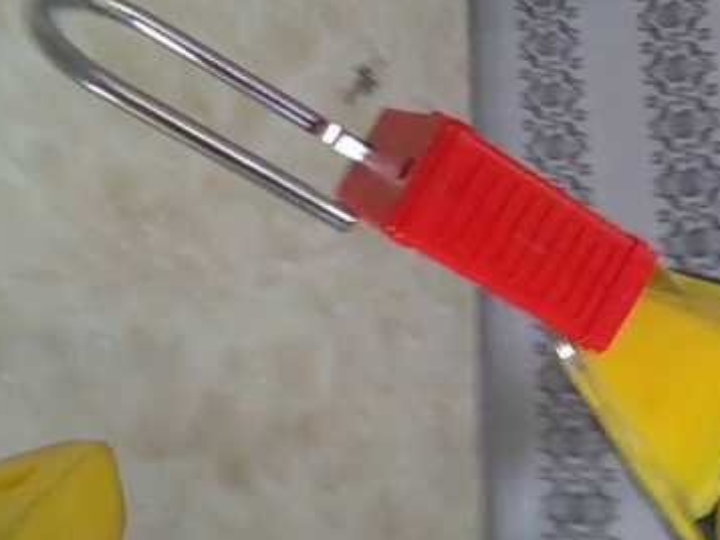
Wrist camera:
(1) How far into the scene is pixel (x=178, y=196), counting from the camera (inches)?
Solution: 17.5 in.
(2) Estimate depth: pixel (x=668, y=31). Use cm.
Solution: It's about 77.1 cm away.
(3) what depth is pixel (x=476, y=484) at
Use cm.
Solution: Estimated at 73.2 cm.
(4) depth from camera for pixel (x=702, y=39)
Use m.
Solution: It's roughly 0.752 m from the lens.
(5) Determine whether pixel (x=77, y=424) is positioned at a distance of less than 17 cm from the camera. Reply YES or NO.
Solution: NO
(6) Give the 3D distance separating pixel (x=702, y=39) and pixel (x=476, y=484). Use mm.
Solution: Around 484 mm, point to point.
